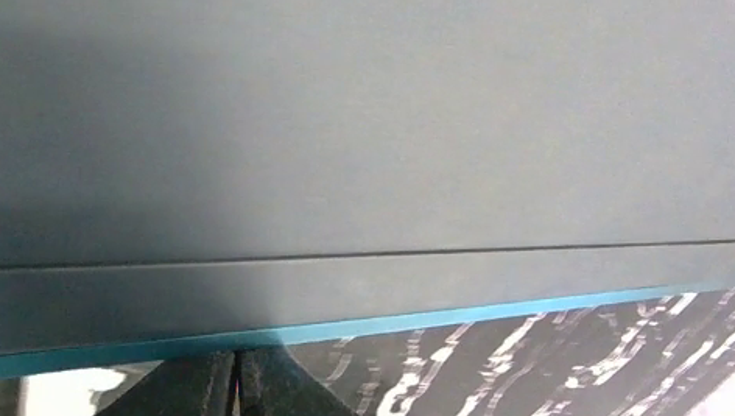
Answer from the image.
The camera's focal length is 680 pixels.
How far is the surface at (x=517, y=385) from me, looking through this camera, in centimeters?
It's 33.1 cm away.

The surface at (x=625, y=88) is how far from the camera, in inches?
5.2 in, roughly.

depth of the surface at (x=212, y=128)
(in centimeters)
About 8.1 cm.

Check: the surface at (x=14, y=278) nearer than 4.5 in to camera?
Yes

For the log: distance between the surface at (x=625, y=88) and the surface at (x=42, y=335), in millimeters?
Estimated: 107 mm.

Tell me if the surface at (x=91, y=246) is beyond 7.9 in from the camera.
No

